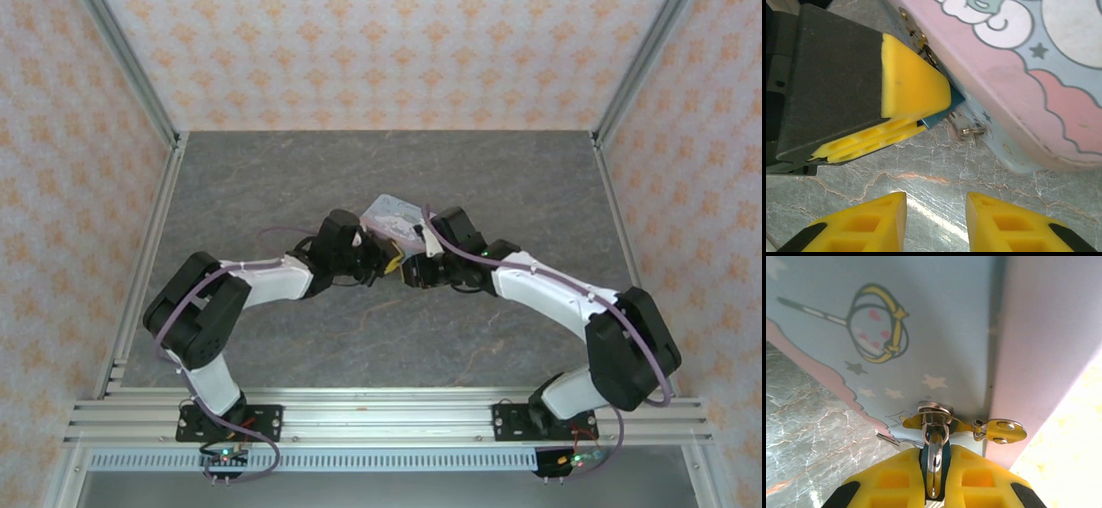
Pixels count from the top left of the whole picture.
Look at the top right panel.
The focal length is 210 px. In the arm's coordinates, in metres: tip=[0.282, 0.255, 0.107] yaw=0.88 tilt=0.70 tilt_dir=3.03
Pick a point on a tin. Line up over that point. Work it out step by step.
Tin: at (1039, 105)
Spot straight below the gripper: (981, 176)
Offset right in the image ≈ 0.043 m
Offset up in the image ≈ 0.037 m
Image right, in the arm's axes = (cos(yaw), sin(yaw)) = (cos(0.88), sin(0.88)) = (0.637, 0.771)
Image up, in the arm's axes = (-sin(yaw), cos(yaw)) = (-0.771, 0.637)
Move = offset right × image right + offset up × image up = 0.043 × (0.637, 0.771) + 0.037 × (-0.771, 0.637) = (-0.001, 0.057) m
Goal = tip + move = (0.282, 0.255) + (-0.001, 0.057) = (0.281, 0.312) m
Length of the move = √((-0.001)² + 0.057²) = 0.057 m
Already lined up (within 0.02 m)? 0.057 ≥ 0.02, so no
